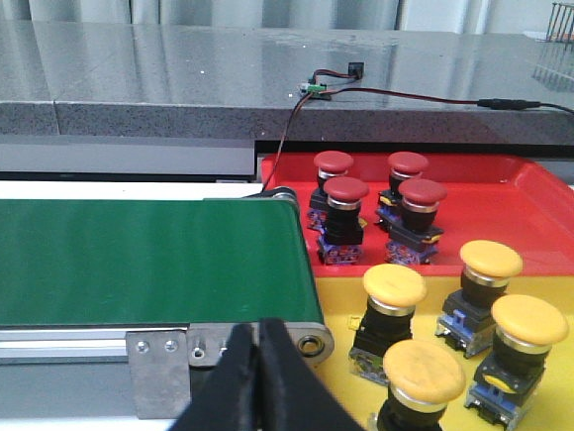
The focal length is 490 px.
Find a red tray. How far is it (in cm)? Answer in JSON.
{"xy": [505, 198], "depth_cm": 56.5}
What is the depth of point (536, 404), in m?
0.31
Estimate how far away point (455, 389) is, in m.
0.23
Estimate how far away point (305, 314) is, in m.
0.28
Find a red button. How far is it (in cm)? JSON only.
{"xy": [331, 161], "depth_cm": 45.6}
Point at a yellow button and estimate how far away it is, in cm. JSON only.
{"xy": [394, 284], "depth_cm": 29.2}
